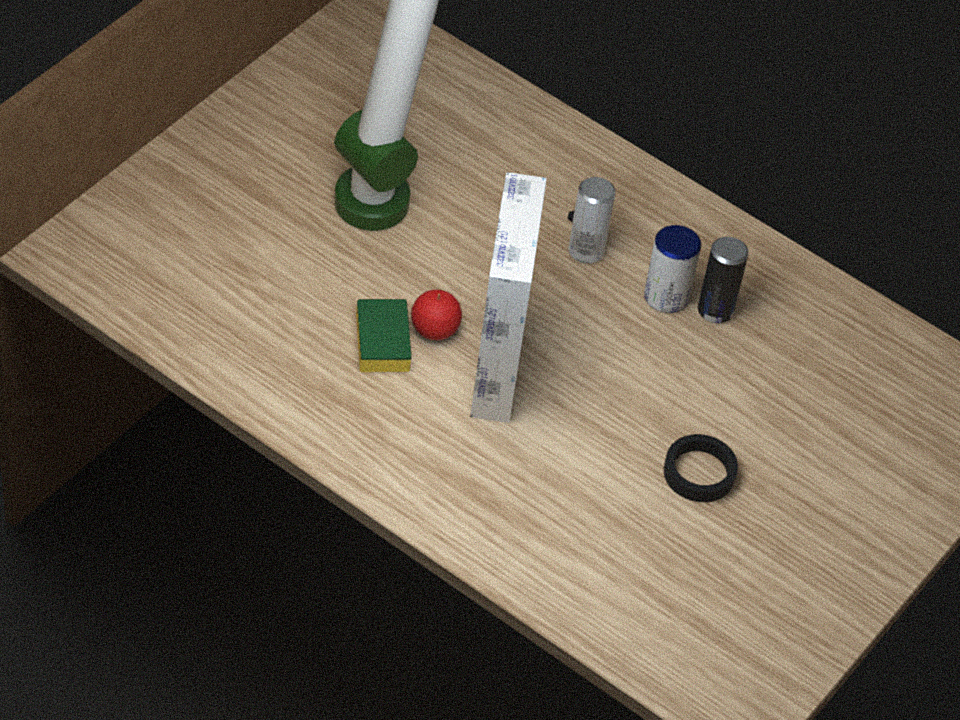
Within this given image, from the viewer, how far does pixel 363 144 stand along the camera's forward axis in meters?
3.734

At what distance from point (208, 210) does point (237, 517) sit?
25.13 inches

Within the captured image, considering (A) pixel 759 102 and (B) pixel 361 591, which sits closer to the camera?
(B) pixel 361 591

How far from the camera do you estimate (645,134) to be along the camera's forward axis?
4.900 metres

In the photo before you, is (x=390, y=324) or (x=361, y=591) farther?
(x=361, y=591)

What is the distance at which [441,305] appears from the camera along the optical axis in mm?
3661

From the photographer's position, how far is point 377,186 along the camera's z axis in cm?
375.3

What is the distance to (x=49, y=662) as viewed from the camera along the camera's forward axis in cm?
404.8

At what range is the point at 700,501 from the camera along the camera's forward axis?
3.561 meters

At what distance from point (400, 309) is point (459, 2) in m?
1.527

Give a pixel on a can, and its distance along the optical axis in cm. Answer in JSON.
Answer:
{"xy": [591, 220], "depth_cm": 374.9}

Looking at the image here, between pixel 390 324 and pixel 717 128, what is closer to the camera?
pixel 390 324

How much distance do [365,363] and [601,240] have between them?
0.405 meters

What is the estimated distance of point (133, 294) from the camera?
3.710 meters

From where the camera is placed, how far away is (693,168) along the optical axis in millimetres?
4855

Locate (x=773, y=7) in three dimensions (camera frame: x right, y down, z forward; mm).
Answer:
(574, -690, 5157)

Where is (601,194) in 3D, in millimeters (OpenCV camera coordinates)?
(172, -234, 3730)

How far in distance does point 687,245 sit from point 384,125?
457mm
